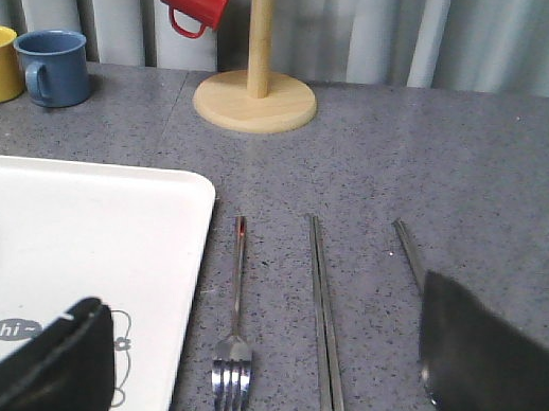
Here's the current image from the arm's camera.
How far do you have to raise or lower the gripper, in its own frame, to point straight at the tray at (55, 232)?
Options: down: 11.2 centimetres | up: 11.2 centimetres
down: 11.2 centimetres
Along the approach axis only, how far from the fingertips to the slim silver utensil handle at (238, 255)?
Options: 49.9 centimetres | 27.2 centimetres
27.2 centimetres
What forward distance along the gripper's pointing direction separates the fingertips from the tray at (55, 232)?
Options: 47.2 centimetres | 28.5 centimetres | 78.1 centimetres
28.5 centimetres
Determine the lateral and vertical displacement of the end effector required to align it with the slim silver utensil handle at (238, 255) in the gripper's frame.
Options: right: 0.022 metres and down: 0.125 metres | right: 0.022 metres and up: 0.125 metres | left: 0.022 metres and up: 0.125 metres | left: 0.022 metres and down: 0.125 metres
left: 0.022 metres and down: 0.125 metres
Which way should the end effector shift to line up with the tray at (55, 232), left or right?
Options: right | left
left
